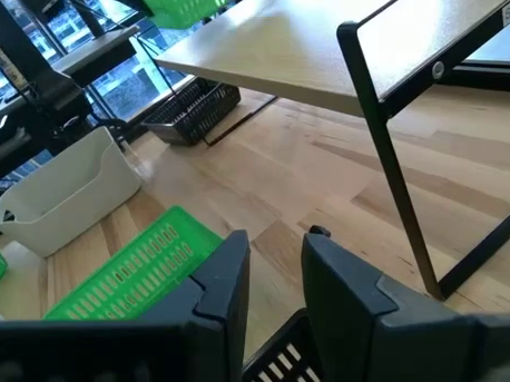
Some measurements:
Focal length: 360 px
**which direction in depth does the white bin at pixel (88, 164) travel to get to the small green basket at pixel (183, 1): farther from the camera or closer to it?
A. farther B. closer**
B

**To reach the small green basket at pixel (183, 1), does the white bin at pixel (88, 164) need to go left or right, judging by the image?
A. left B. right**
B

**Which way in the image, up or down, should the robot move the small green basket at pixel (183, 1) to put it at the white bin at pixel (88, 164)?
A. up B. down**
B

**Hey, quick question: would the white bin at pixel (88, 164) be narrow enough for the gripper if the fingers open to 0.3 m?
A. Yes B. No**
A

